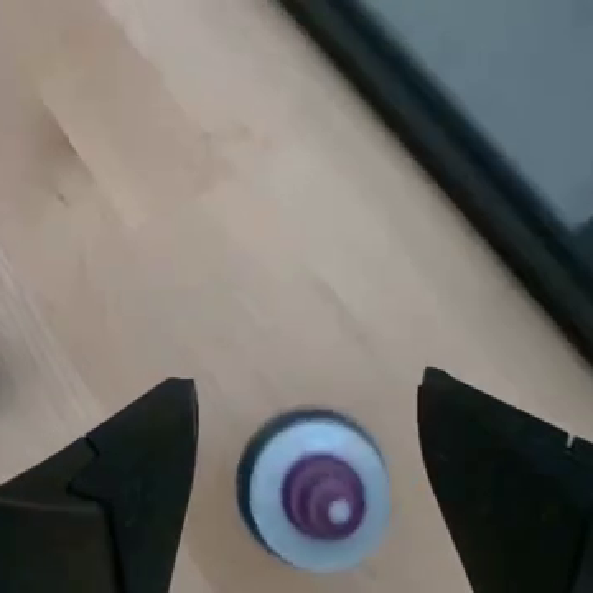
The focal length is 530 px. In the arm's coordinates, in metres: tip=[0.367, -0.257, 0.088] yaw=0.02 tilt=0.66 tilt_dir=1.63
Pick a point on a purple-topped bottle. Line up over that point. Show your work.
Purple-topped bottle: pixel (315, 491)
Where the gripper would land: (293, 421)
Gap right in the picture ≈ 0.001 m
Gap up in the picture ≈ -0.019 m
Picture right, in the arm's axes = (cos(yaw), sin(yaw)) = (cos(0.02), sin(0.02)) = (1.000, 0.020)
Picture up, in the arm's axes = (-sin(yaw), cos(yaw)) = (-0.020, 1.000)
Move = gap right · picture right + gap up · picture up = 0.001 · (1.000, 0.020) + (-0.019) · (-0.020, 1.000) = (0.001, -0.019) m
Target = tip + move = (0.367, -0.257) + (0.001, -0.019) = (0.368, -0.276) m
Length of the move = √(0.001² + (-0.019)²) = 0.019 m
Already lined up (within 0.02 m)? 0.019 < 0.02, so yes
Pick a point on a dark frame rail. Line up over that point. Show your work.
Dark frame rail: pixel (501, 214)
Where the gripper would land: (293, 421)
Gap right in the picture ≈ 0.080 m
Gap up in the picture ≈ 0.074 m
Picture right, in the arm's axes = (cos(yaw), sin(yaw)) = (cos(0.02), sin(0.02)) = (1.000, 0.020)
Picture up, in the arm's axes = (-sin(yaw), cos(yaw)) = (-0.020, 1.000)
Move = gap right · picture right + gap up · picture up = 0.080 · (1.000, 0.020) + 0.074 · (-0.020, 1.000) = (0.079, 0.076) m
Target = tip + move = (0.367, -0.257) + (0.079, 0.076) = (0.446, -0.181) m
Length of the move = √(0.079² + 0.076²) = 0.110 m
Already lined up (within 0.02 m)? 0.110 ≥ 0.02, so no
